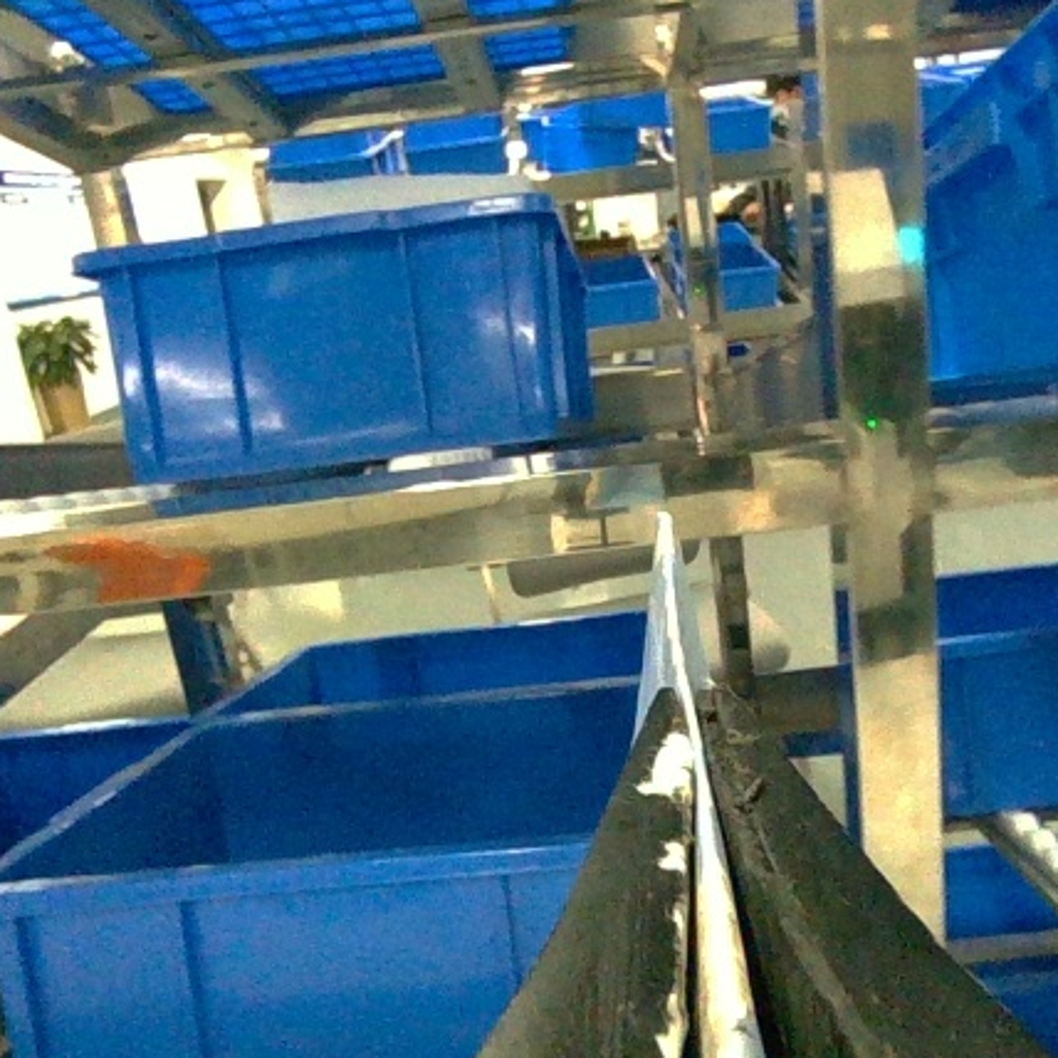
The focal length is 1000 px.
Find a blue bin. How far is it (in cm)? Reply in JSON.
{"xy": [327, 342], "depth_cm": 70.9}
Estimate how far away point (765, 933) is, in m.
0.077
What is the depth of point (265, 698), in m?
1.072
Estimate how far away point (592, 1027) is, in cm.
6.0
